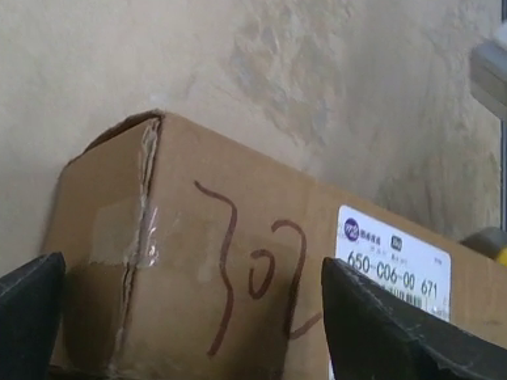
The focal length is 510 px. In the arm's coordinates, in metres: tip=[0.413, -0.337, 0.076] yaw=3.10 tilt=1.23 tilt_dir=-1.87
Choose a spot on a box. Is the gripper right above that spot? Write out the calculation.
Box: at (194, 241)
Going straight down, the gripper lands at: (191, 268)
Offset right in the picture ≈ -0.006 m
Offset up in the picture ≈ 0.005 m
Picture right, in the arm's axes = (cos(yaw), sin(yaw)) = (cos(3.10), sin(3.10)) = (-0.999, 0.042)
Picture up, in the arm's axes = (-sin(yaw), cos(yaw)) = (-0.042, -0.999)
Move = offset right * picture right + offset up * picture up = -0.006 * (-0.999, 0.042) + 0.005 * (-0.042, -0.999) = (0.006, -0.005) m
Target = tip + move = (0.413, -0.337) + (0.006, -0.005) = (0.419, -0.342) m
Length of the move = sqrt(0.006^2 + (-0.005)^2) = 0.008 m
Lined up (within 0.02 m)? 0.008 < 0.02, so yes
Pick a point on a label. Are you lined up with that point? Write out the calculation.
Label: at (410, 267)
Going straight down, the gripper lands at: (191, 268)
Offset right in the picture ≈ 0.093 m
Offset up in the picture ≈ 0.006 m
Picture right, in the arm's axes = (cos(yaw), sin(yaw)) = (cos(3.10), sin(3.10)) = (-0.999, 0.042)
Picture up, in the arm's axes = (-sin(yaw), cos(yaw)) = (-0.042, -0.999)
Move = offset right * picture right + offset up * picture up = 0.093 * (-0.999, 0.042) + 0.006 * (-0.042, -0.999) = (-0.093, -0.002) m
Target = tip + move = (0.413, -0.337) + (-0.093, -0.002) = (0.320, -0.339) m
Length of the move = sqrt((-0.093)^2 + (-0.002)^2) = 0.093 m
Lined up (within 0.02 m)? 0.093 >= 0.02, so no
